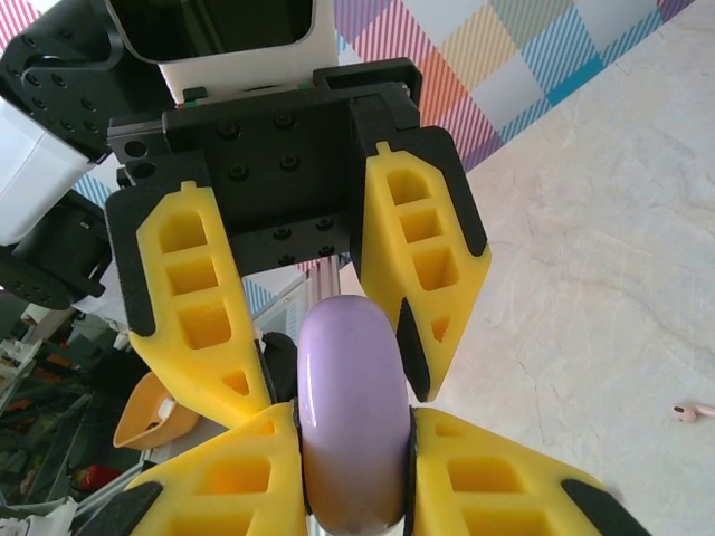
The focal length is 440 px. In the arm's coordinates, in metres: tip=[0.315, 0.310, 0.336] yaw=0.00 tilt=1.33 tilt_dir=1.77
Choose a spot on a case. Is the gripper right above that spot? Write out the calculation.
Case: at (349, 414)
Where the gripper would land: (359, 434)
Gap right in the image ≈ 0.011 m, ignoring height (the point only appears left of the landing spot because of the viewpoint)
Gap up in the image ≈ -0.006 m, ignoring height (the point only appears above the landing spot because of the viewpoint)
Image right, in the arm's axes = (cos(yaw), sin(yaw)) = (cos(0.00), sin(0.00)) = (1.000, 0.000)
Image up, in the arm's axes = (-sin(yaw), cos(yaw)) = (0.000, 1.000)
Move = gap right * image right + gap up * image up = 0.011 * (1.000, 0.000) + (-0.006) * (0.000, 1.000) = (0.011, -0.006) m
New position = tip + move = (0.315, 0.310) + (0.011, -0.006) = (0.326, 0.304) m
Length of the move = sqrt(0.011^2 + (-0.006)^2) = 0.013 m
Lined up (within 0.02 m)? 0.013 < 0.02, so yes
